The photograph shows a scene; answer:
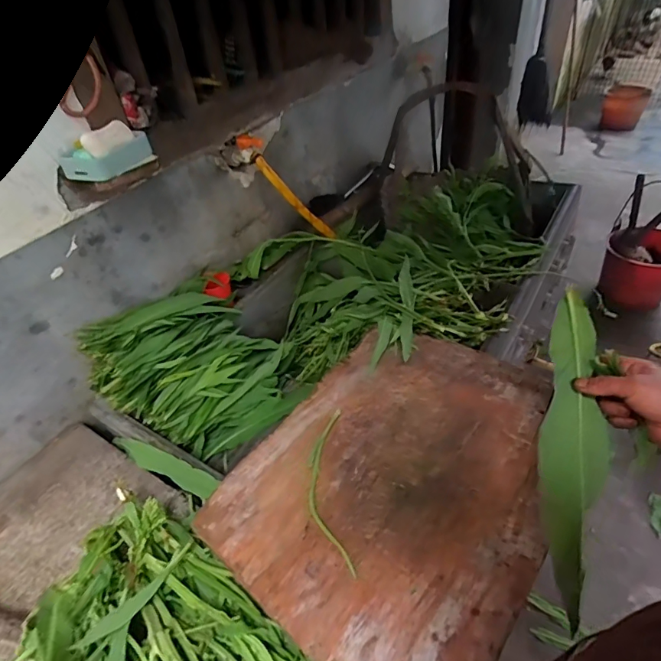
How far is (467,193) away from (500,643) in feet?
3.359

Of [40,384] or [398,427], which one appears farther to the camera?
[40,384]

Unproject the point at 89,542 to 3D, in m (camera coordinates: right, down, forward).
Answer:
(-0.327, 0.287, 0.594)

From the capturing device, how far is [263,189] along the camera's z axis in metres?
1.007

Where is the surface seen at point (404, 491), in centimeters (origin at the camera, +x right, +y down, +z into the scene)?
(9.5, 20.7, 56.5)

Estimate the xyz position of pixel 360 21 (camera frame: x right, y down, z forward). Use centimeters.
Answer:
(7.8, -80.3, 113.8)

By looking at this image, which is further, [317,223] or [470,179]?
[470,179]

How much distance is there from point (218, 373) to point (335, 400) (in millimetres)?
225

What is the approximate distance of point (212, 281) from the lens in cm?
89.3

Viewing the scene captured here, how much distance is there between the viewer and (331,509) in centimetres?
55.8

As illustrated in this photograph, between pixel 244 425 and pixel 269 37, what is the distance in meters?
0.812

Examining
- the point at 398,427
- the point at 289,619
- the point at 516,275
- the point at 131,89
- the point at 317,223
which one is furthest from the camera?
the point at 317,223

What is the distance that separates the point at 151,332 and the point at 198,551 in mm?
377

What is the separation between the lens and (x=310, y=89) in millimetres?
1032

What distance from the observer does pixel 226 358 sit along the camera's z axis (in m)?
0.790

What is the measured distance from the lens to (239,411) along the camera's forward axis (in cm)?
80.6

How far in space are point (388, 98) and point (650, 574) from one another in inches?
60.11

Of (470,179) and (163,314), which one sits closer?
(163,314)

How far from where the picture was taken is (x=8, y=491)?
27.81 inches

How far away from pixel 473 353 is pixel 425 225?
597 mm

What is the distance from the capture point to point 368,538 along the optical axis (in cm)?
52.7

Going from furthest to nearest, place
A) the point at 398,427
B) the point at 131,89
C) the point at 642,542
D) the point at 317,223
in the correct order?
1. the point at 642,542
2. the point at 317,223
3. the point at 131,89
4. the point at 398,427

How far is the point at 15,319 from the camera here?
657mm
